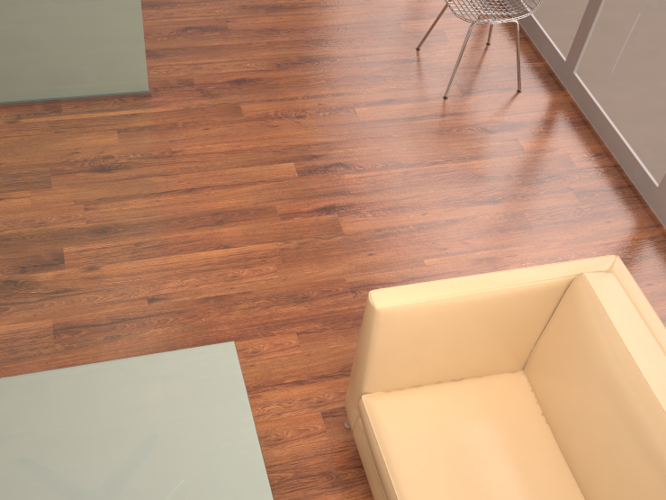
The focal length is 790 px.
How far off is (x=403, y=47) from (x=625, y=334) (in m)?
2.79

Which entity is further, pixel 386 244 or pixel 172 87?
pixel 172 87

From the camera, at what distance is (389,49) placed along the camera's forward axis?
465 cm

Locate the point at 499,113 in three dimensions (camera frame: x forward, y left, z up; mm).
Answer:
(4353, -897, 730)

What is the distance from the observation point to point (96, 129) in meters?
3.91

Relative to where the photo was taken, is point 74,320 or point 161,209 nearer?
point 74,320

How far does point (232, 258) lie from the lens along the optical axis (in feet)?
11.3

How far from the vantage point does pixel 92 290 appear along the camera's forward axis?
324cm

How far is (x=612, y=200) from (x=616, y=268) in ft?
5.10

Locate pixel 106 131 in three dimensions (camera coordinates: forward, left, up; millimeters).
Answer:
(3911, 1097, 572)

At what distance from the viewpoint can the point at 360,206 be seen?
3.75 m

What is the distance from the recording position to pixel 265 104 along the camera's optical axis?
4178 mm

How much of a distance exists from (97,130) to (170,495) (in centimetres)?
230

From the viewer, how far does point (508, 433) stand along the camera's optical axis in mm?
2512

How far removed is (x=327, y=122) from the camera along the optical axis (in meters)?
4.14

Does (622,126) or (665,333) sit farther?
(622,126)

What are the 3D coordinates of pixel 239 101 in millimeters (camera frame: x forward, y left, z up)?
(4177, 480, 761)

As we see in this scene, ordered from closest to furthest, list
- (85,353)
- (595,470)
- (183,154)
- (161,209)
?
(595,470), (85,353), (161,209), (183,154)

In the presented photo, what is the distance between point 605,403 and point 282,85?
104 inches

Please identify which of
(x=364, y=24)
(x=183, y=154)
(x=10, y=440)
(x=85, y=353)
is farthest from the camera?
(x=364, y=24)

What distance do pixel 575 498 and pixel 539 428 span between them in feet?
0.83

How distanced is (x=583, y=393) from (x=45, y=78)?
2.91 meters

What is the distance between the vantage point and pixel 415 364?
99.7 inches
